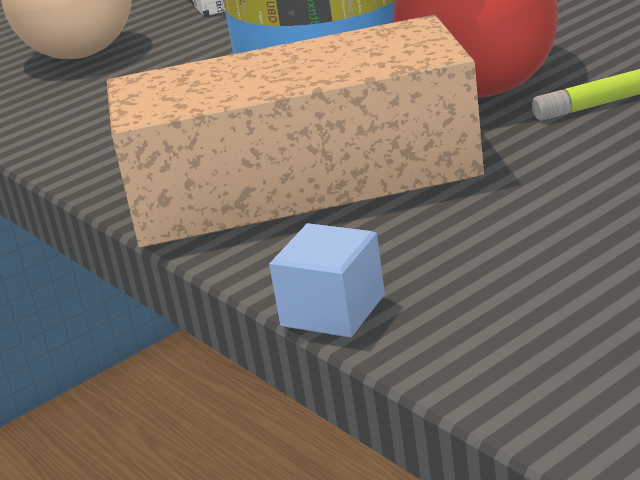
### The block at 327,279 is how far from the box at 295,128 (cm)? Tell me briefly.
approx 8.8cm

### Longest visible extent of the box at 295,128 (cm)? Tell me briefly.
Approximately 13.4cm.

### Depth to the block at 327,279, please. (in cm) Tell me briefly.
Around 39.5cm.

